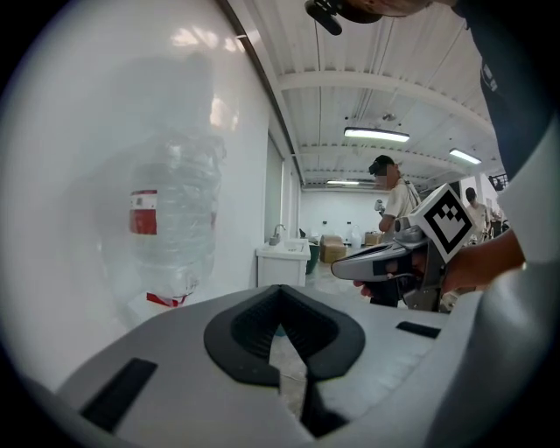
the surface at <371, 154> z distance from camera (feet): 8
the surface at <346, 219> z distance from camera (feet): 16
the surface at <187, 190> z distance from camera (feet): 1
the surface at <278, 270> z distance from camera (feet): 4
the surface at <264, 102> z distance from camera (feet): 4
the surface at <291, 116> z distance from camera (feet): 6
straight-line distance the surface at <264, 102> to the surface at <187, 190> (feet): 6
